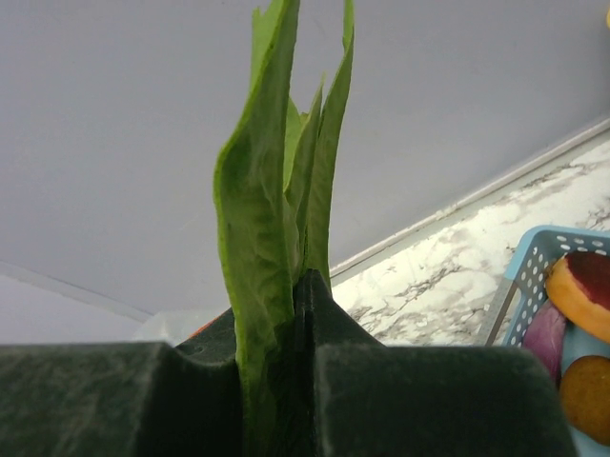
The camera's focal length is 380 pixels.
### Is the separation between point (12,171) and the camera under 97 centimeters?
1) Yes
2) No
1

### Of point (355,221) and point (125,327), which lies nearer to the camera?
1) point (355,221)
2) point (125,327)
1

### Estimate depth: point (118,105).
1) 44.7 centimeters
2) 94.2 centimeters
1

